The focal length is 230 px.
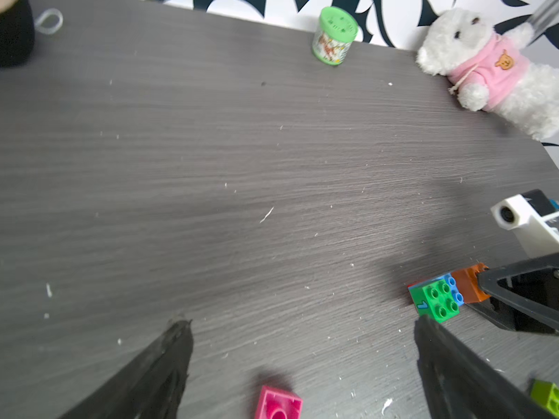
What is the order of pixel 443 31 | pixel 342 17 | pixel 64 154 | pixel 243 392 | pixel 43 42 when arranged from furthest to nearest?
pixel 443 31 → pixel 342 17 → pixel 43 42 → pixel 64 154 → pixel 243 392

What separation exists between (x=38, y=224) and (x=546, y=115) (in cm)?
71.0

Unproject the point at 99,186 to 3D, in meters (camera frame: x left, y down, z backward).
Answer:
(0.171, -0.021, -0.241)

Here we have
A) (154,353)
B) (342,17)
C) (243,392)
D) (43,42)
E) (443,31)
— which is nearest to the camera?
(154,353)

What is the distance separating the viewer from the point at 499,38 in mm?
409

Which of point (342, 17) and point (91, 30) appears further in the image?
point (342, 17)

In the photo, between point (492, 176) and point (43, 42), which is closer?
point (43, 42)

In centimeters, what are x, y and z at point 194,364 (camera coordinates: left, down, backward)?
(6.9, 11.8, -20.4)

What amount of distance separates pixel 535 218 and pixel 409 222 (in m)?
0.125

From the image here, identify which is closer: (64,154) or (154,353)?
(154,353)

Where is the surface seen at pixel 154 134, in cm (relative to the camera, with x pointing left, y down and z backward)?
(13.9, -7.9, -27.5)

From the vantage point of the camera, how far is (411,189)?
33.2cm

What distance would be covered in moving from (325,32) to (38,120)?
0.377m

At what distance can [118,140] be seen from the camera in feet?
0.865

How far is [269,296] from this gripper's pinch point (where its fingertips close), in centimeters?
14.4

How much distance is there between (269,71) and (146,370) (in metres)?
0.377

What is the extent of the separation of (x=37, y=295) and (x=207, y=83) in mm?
268

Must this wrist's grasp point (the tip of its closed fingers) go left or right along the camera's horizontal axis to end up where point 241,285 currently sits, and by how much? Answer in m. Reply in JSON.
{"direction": "left", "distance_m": 0.045}

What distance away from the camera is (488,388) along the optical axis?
58mm

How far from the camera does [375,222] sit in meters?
0.296

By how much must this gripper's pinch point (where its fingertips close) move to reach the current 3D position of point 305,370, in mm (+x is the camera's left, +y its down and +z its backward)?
(-16, 91, -121)

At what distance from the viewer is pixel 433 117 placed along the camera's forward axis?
41.6 cm

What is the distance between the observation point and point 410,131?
1.260 feet

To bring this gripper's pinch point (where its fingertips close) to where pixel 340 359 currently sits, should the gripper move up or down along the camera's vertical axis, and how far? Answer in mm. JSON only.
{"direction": "down", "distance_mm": 88}

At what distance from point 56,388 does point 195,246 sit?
125mm

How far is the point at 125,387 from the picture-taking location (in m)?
0.068

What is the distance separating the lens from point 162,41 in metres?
0.332
